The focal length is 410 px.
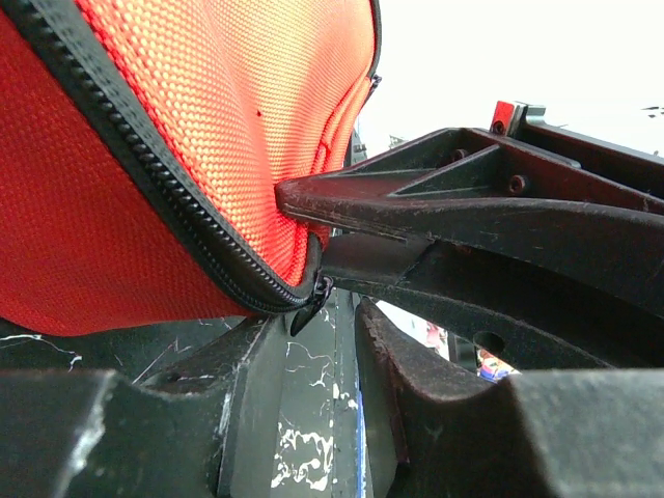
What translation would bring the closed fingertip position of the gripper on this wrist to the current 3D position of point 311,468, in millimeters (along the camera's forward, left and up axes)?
(152, 8, -143)

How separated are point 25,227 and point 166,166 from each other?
43 millimetres

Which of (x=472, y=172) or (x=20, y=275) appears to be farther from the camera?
(x=472, y=172)

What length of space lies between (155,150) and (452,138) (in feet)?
0.408

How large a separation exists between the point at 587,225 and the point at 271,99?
0.331ft

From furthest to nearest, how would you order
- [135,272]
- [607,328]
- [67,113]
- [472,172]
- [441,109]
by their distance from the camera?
[441,109] > [472,172] > [607,328] > [135,272] > [67,113]

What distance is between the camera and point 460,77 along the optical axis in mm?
686

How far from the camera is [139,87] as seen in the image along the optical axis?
6.3 centimetres

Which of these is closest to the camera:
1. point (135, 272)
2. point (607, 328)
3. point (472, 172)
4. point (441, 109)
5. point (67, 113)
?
point (67, 113)

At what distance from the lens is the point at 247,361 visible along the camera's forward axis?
0.084 meters

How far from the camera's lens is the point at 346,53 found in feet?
0.667

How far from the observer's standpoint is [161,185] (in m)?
0.069

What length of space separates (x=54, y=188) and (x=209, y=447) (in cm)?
5.4

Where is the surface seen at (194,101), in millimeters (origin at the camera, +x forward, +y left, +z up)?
(76, 25, 28)

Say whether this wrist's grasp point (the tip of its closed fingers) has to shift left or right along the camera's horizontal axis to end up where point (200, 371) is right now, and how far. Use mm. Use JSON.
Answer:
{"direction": "left", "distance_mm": 22}

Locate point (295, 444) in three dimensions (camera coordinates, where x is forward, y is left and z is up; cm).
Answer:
(28.4, 2.1, -13.5)

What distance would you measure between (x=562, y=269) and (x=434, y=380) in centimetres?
5.9

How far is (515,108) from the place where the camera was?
14.7cm

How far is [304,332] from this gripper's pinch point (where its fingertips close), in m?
0.179

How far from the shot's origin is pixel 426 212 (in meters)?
0.119

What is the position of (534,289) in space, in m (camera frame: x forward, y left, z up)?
(0.133, -0.069, -0.013)

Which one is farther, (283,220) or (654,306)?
(283,220)

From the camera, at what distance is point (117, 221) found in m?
0.076

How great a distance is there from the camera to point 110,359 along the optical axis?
0.157 metres

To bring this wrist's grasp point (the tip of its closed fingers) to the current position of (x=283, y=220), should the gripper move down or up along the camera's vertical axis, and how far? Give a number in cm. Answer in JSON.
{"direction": "up", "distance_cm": 2.9}

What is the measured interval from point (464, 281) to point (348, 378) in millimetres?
293

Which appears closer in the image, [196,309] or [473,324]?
[196,309]
